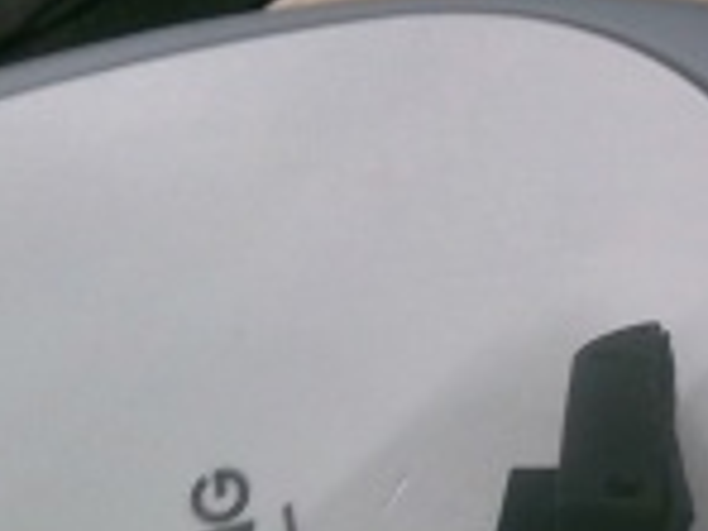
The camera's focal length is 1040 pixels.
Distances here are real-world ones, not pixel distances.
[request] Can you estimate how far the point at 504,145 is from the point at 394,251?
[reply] 2.0 cm
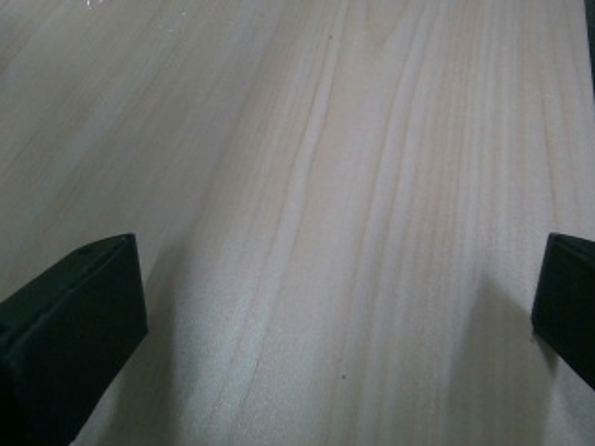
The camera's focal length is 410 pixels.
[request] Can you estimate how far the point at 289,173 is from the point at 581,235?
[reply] 8.3 cm
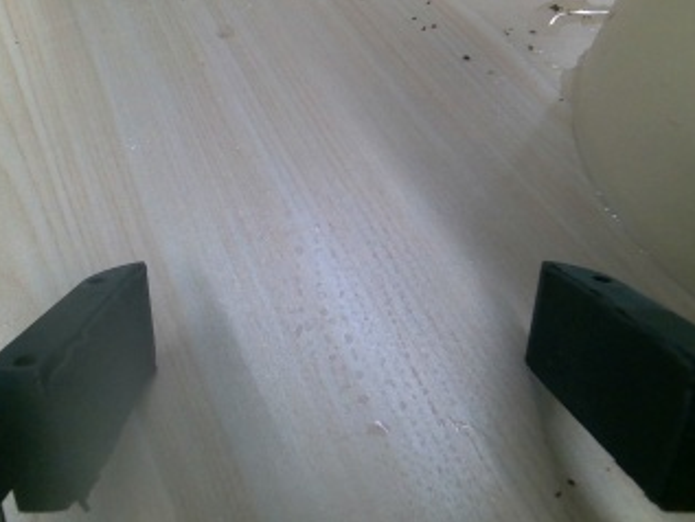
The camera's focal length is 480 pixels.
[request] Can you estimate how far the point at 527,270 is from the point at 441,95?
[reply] 6.0 cm
